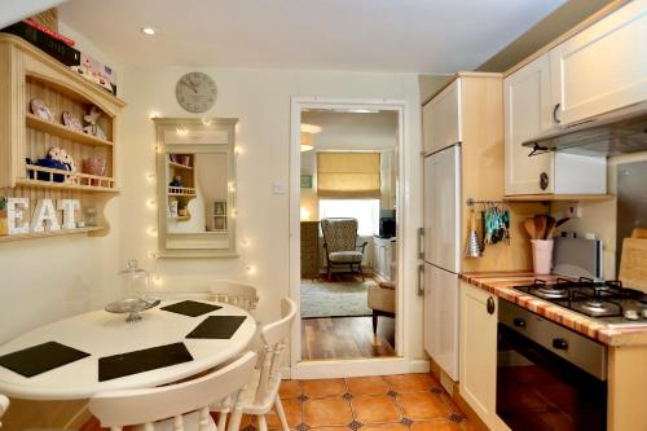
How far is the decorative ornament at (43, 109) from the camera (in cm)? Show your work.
Opposite edges: (29, 102), (55, 118)
Real span ≈ 14.9 cm
Apparent span = √((55 - 29)² + (118 - 102)²) = 31 px
Focal length ≈ 350 px
Depth = focal length × real span / apparent span = 350 × 14.9 / 31 = 168.2 cm
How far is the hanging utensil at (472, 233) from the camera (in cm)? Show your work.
Opposite edges: (471, 209), (476, 258)
Real span ≈ 29.9 cm
Apparent span = √((476 - 471)² + (258 - 209)²) = 49 px
Depth = focal length × real span / apparent span = 350 × 29.9 / 49 = 213.6 cm
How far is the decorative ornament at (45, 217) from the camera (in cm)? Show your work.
Opposite edges: (45, 198), (45, 231)
Real span ≈ 17.3 cm
Apparent span = 231 - 198 = 33 px
Depth = focal length × real span / apparent span = 350 × 17.3 / 33 = 183.5 cm
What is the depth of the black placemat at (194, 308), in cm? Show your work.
Opposite edges: (159, 309), (222, 307)
Real span ≈ 35.6 cm
Apparent span = √((222 - 159)² + (309 - 307)²) = 63 px
Depth = focal length × real span / apparent span = 350 × 35.6 / 63 = 197.8 cm
